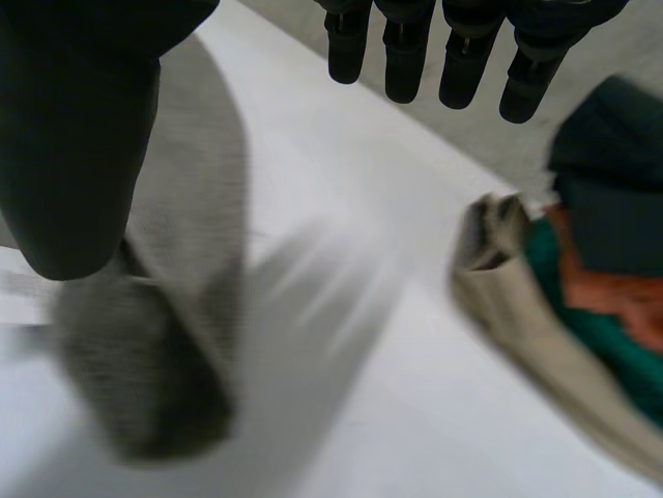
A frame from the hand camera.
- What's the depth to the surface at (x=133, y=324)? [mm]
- 195 mm
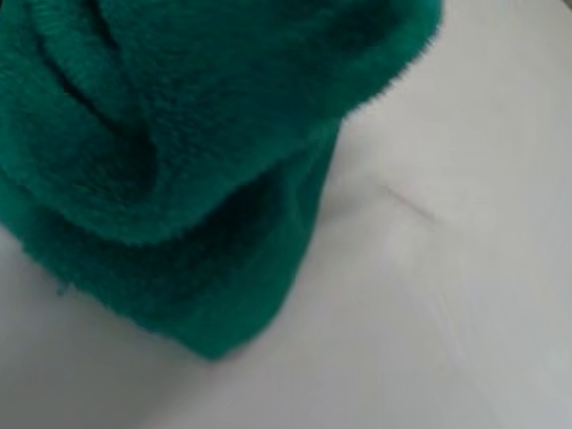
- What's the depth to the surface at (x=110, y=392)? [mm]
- 169 mm
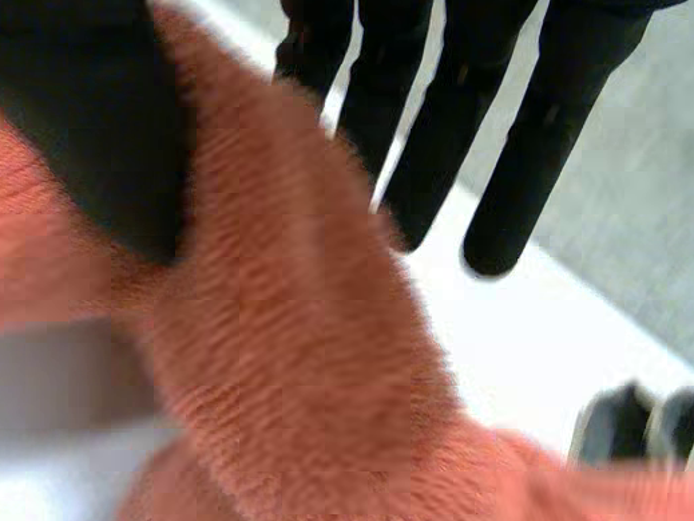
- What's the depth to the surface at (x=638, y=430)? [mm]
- 281 mm
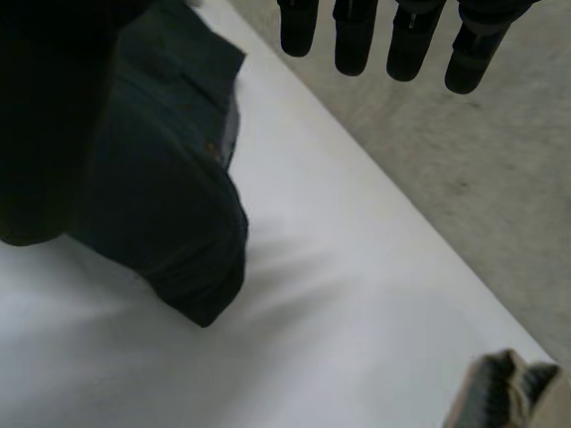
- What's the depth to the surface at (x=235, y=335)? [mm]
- 215 mm
